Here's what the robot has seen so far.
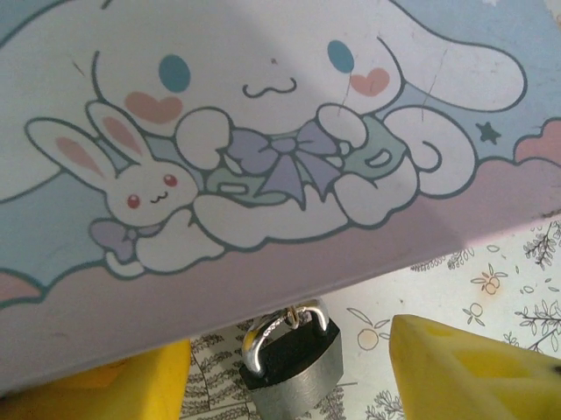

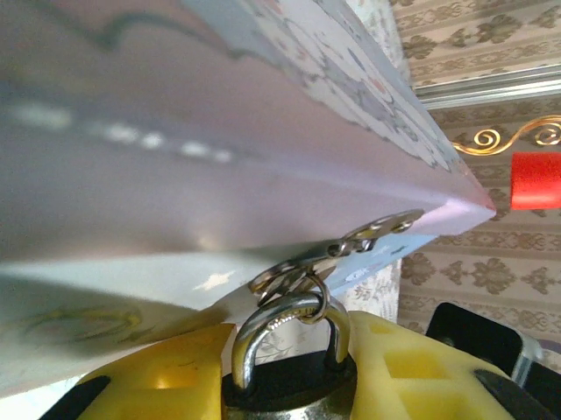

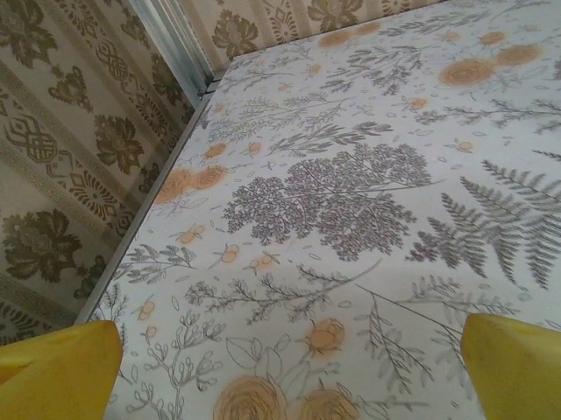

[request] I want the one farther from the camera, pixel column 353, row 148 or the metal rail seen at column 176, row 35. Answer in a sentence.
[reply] The metal rail seen at column 176, row 35 sits farther back.
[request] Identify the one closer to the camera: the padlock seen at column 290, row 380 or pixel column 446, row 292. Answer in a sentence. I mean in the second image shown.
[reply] It's the padlock seen at column 290, row 380.
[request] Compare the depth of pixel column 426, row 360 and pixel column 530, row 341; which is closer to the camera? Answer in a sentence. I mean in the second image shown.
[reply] Pixel column 426, row 360 is nearer the lens.
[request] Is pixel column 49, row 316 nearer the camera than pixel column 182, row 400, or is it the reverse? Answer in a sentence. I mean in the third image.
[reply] The nearer one is pixel column 182, row 400.
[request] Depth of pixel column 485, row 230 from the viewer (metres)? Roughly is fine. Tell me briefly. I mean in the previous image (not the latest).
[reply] Roughly 0.66 metres from the viewpoint.
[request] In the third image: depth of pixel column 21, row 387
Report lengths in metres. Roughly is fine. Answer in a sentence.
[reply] It's roughly 0.06 metres from the lens.
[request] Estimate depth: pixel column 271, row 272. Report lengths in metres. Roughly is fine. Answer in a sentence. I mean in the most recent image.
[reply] I'd estimate 0.22 metres.
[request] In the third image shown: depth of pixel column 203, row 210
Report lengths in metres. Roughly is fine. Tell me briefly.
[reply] Looks like 0.29 metres.
